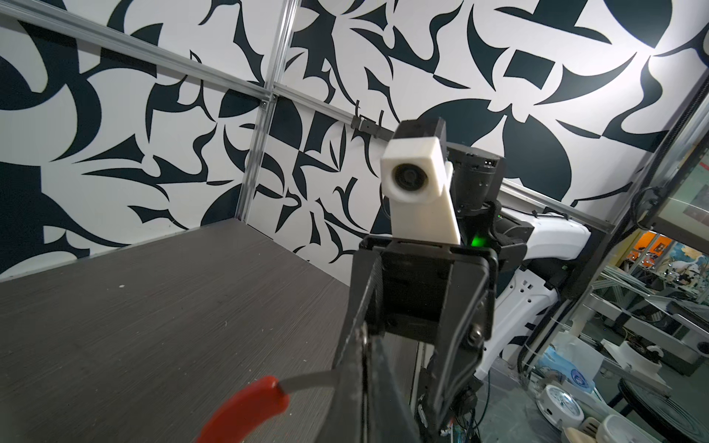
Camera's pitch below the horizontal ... 19 deg
